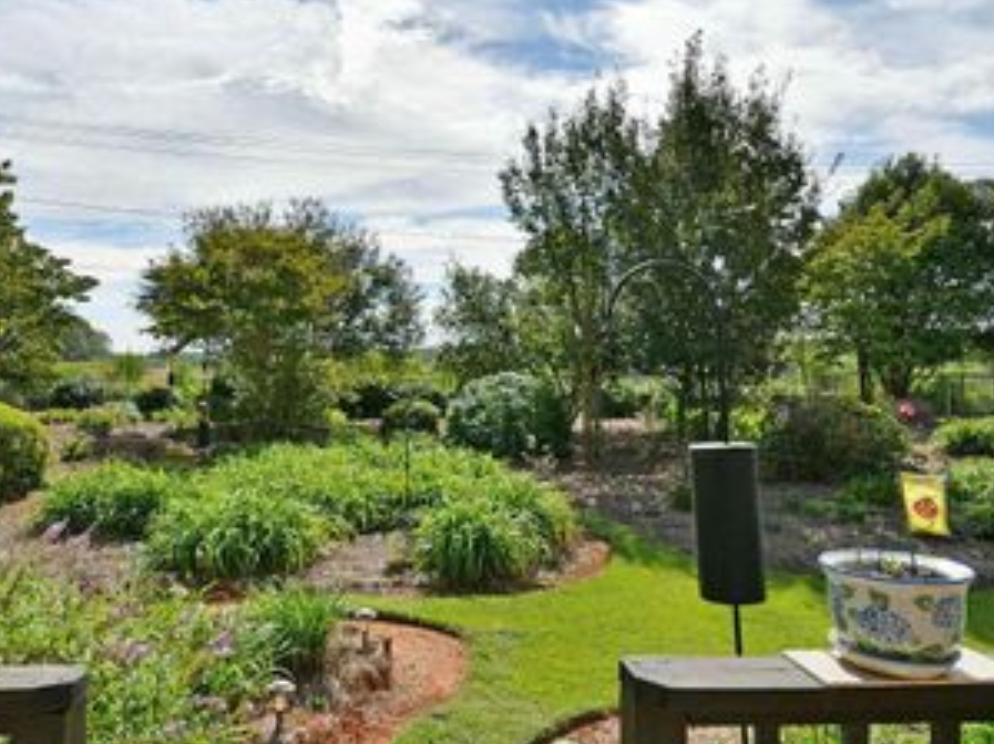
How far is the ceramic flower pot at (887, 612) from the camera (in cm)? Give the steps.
Edges: (822, 575), (975, 575)
Actual size: about 20.0 cm
Size in pixels = 975 - 822 = 153 px
Focal length: about 850 px
Depth = focal length * actual size / size in pixels = 850 * 20.0 / 153 = 111.1 cm
